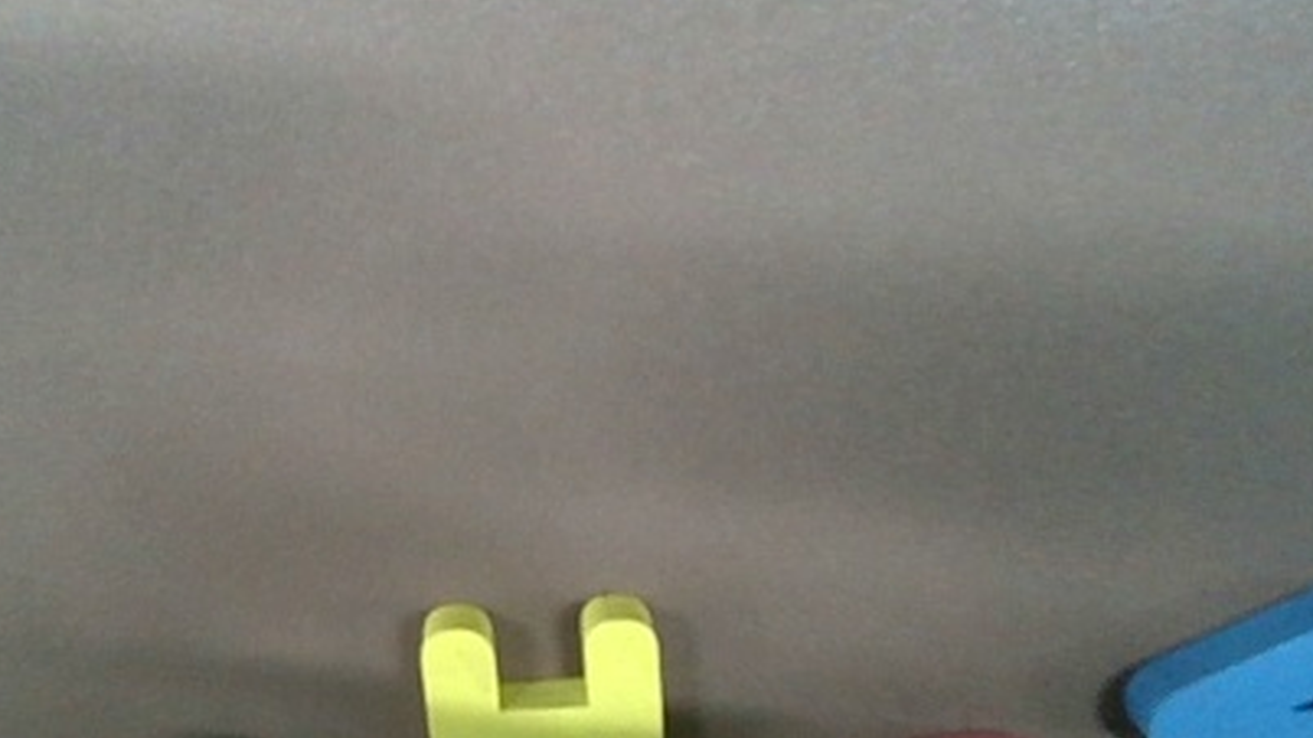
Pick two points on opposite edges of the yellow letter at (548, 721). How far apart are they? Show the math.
Real span ≈ 2.9 cm
Edges: (428, 728), (660, 716)
Apparent span = √((660 − 428)² + (728 − 716)²) = 232 px
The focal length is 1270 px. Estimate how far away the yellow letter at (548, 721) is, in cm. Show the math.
Depth = focal length × real span / apparent span = 1270 × 2.9 / 232 = 15.9 cm
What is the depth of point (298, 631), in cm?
16.6
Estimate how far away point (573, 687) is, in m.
0.16
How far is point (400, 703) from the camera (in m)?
0.17
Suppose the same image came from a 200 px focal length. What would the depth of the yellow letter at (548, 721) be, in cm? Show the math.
Depth = focal length × real span / apparent span = 200 × 2.9 / 232 = 2.5 cm
